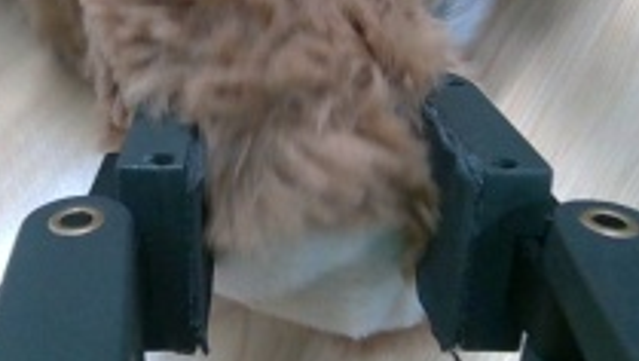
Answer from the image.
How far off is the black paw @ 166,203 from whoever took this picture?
black paw not visible
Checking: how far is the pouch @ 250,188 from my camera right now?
pouch not visible
Give me the depth of the furry paw @ 273,22.
3.5 in
Are the camera and point 200,90 less than 2 in apart?
no
